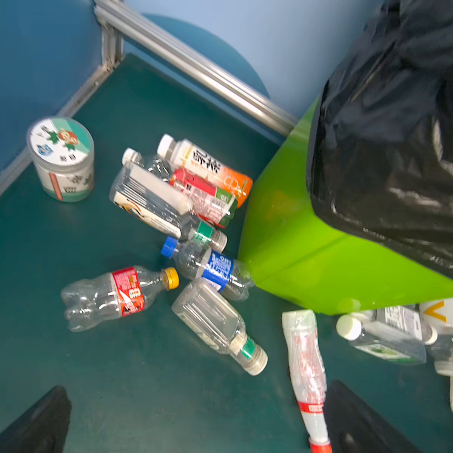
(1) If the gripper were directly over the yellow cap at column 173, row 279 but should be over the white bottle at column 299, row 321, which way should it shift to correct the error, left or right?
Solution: right
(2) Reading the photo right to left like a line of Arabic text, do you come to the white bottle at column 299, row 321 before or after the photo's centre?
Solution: before
